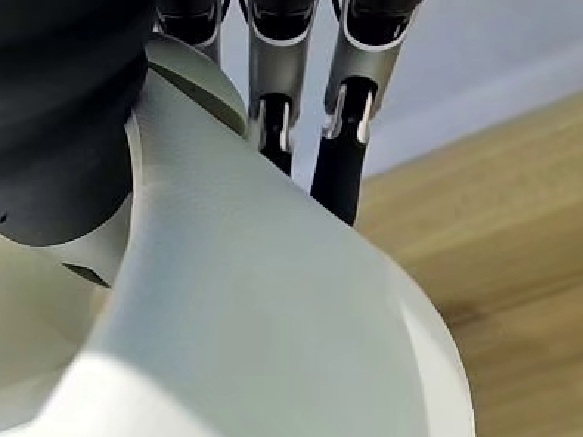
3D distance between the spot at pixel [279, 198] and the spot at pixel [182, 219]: 1.9 centimeters
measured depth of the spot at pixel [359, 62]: 13.5 centimeters
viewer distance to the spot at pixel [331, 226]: 8.5 centimeters
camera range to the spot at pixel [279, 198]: 8.0 centimeters
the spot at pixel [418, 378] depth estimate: 8.4 centimeters
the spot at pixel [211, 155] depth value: 7.5 centimeters
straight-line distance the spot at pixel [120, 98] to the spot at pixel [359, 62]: 8.6 centimeters
